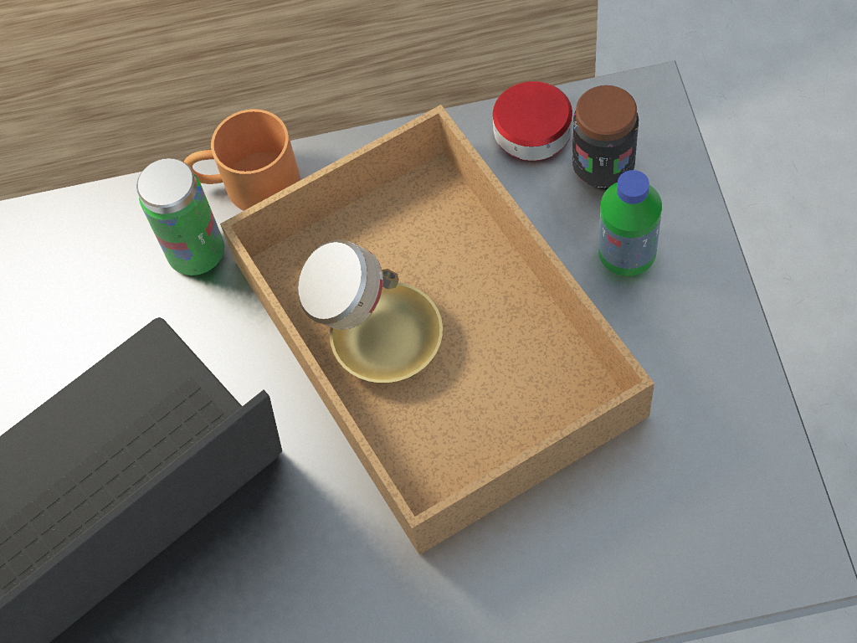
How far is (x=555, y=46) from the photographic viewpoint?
206.0cm

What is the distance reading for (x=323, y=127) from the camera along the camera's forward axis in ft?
6.964

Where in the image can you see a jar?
(180,216)

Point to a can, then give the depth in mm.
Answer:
[532, 120], 1488 mm

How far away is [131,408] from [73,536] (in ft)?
0.453

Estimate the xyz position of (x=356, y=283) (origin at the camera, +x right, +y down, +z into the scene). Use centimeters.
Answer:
(-7.0, -3.7, 135.2)

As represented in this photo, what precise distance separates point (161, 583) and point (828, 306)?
4.236 feet

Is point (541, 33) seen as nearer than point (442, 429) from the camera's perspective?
No

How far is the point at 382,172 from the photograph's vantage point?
4.863 feet

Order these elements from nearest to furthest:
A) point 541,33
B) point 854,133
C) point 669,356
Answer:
1. point 669,356
2. point 541,33
3. point 854,133

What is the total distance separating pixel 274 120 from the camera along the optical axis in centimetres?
146.8

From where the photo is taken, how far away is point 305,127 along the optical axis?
2.114 metres

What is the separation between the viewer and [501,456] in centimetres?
134.8

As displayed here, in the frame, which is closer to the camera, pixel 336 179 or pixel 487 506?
pixel 487 506

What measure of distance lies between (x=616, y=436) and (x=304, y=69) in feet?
2.863

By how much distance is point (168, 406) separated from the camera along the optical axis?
1.392 metres

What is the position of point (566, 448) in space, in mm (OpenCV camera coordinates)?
(127, 117, 1301)

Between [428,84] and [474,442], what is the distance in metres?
0.863

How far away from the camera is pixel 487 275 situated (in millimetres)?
1442
